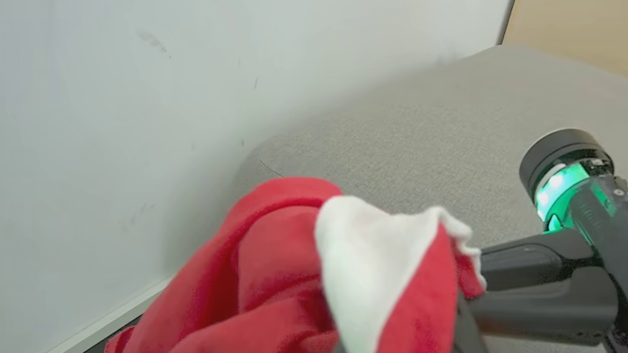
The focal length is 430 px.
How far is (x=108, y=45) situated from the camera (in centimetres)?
53.0

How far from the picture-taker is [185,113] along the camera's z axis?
0.641 metres

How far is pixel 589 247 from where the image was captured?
6.14 inches

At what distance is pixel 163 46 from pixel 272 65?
0.649ft

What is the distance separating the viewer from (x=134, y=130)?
589 millimetres

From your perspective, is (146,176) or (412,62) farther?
(412,62)

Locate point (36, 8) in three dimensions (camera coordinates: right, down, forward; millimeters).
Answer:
(-258, -157, 465)

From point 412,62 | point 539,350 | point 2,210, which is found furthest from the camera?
point 412,62

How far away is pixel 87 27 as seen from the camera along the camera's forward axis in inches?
19.96

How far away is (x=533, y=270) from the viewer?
156 millimetres

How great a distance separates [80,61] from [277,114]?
335mm

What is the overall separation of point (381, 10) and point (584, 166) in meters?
0.825

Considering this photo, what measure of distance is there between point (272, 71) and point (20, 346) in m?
0.507

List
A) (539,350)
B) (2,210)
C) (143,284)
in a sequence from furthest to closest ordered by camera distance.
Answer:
1. (143,284)
2. (2,210)
3. (539,350)

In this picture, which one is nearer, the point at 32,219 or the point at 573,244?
the point at 573,244

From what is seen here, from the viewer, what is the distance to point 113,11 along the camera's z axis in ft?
1.711

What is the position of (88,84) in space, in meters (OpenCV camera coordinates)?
(-0.241, -0.098, 0.526)

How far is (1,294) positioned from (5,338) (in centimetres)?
6.2

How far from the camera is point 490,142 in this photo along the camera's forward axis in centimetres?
57.5

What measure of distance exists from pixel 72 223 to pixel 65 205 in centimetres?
2.6

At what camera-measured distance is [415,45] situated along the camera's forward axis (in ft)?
3.622

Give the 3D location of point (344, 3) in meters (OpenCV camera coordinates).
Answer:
(0.061, -0.318, 0.826)

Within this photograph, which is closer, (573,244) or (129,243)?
(573,244)
